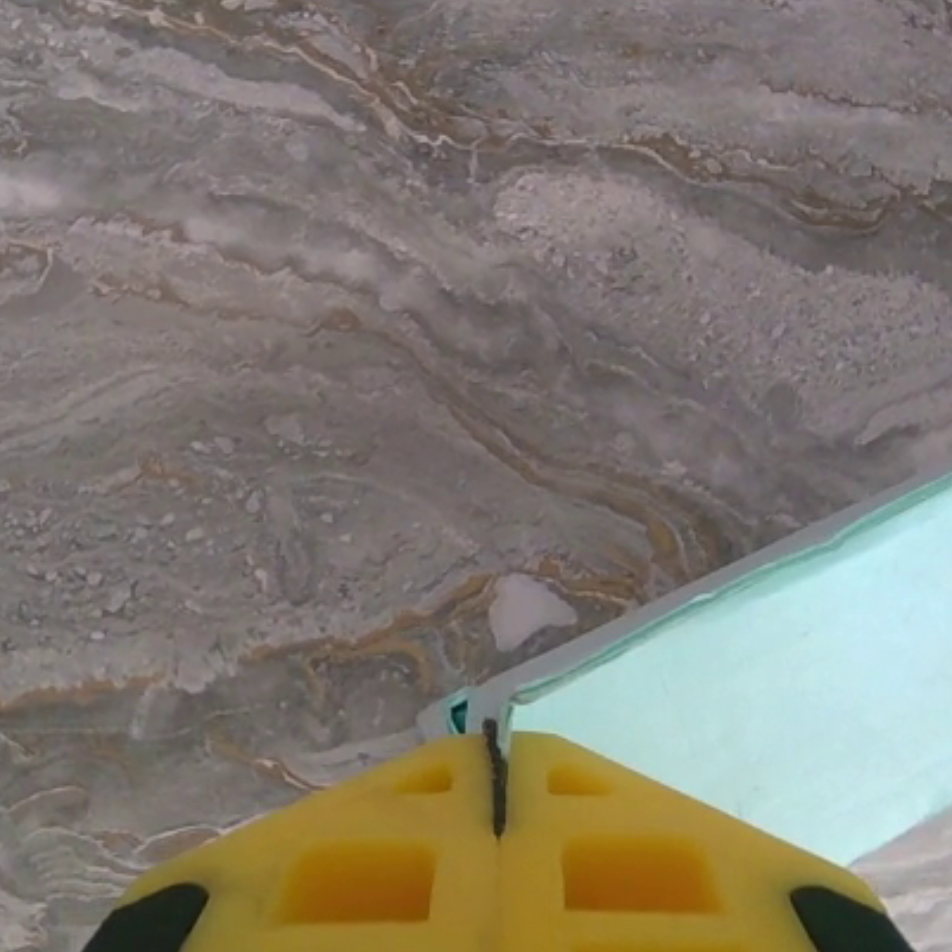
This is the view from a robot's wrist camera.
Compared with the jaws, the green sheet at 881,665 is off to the right.
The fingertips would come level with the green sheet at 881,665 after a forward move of 3.3 centimetres.
